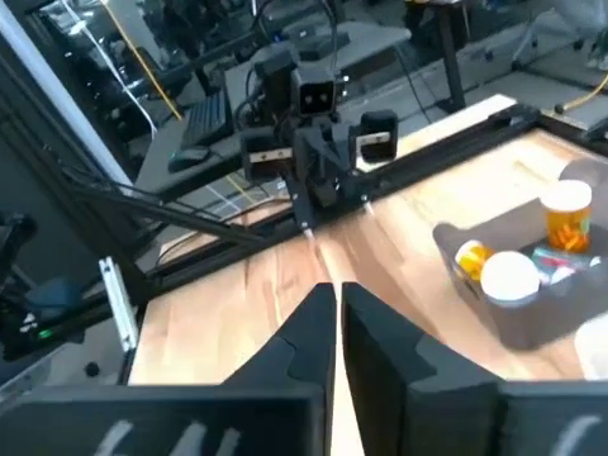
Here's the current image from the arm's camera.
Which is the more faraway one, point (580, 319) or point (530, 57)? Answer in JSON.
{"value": "point (530, 57)"}

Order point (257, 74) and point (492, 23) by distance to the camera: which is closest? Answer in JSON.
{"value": "point (257, 74)"}

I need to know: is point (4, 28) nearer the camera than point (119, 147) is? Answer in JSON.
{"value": true}

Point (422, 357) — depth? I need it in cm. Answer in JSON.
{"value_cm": 6}

